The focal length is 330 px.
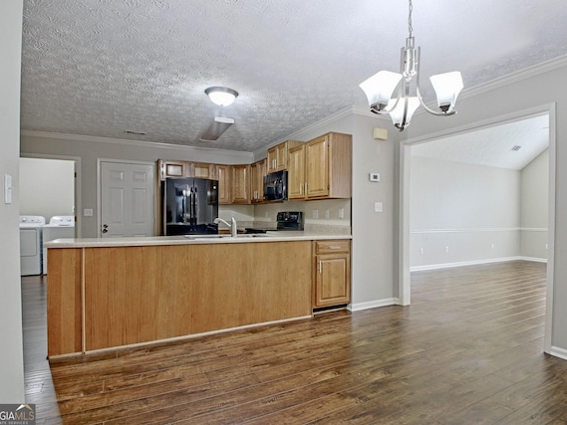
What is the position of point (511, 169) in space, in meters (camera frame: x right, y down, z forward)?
(5.90, -1.10, 8.27)

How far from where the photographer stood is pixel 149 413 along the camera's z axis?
1863 mm

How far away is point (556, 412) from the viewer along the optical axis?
1.83 metres

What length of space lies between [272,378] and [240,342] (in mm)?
720

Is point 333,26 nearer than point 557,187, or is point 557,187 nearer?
point 333,26

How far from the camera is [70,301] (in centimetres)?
265

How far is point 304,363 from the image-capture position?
8.11 ft

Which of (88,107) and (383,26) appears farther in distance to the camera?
(88,107)

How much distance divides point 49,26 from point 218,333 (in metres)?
2.74

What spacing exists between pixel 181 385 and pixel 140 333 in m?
0.89

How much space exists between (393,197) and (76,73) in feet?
12.0

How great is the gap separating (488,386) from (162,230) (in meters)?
4.99

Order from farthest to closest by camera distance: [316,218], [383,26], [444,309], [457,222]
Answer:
1. [457,222]
2. [316,218]
3. [444,309]
4. [383,26]

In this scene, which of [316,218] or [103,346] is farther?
[316,218]

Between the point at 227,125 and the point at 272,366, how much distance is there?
2.87 meters

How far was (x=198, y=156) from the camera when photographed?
245 inches

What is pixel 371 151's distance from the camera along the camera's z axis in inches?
158

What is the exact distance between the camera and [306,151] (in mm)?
4260

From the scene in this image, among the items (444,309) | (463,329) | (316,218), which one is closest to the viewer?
(463,329)

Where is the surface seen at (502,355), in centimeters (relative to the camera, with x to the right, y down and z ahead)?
(177, 116, 259)

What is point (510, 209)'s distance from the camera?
8247 millimetres

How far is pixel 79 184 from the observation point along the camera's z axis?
17.6ft

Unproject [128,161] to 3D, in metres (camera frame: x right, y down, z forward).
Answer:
(-2.67, -0.87, 5.66)
